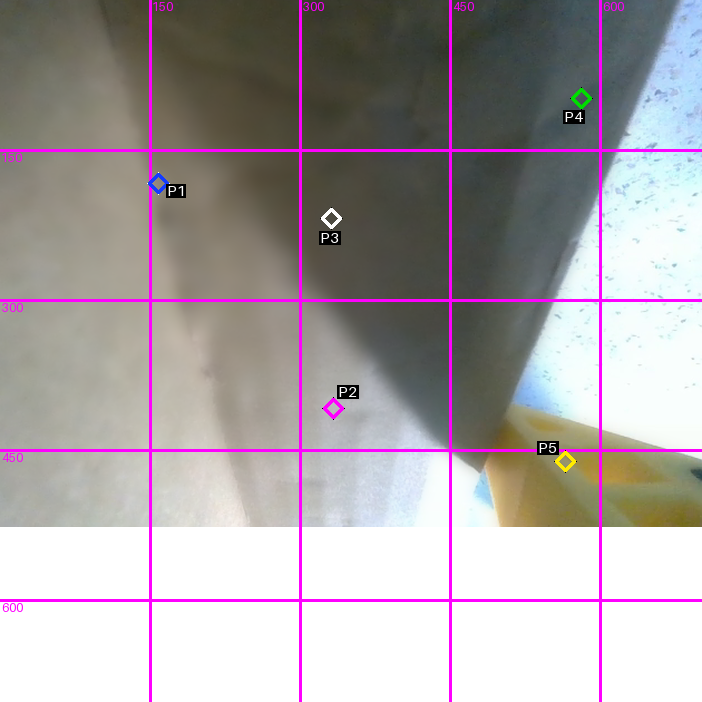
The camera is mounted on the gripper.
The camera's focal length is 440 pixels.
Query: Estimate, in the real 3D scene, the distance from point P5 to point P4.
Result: 5.3 centimetres
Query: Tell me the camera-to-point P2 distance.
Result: 7.6 centimetres
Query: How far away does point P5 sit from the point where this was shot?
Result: 6.6 centimetres
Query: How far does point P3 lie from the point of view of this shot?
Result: 5.2 centimetres
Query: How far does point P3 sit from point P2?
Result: 3.8 centimetres
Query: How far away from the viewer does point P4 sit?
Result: 4.5 centimetres
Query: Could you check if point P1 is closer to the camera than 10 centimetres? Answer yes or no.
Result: yes
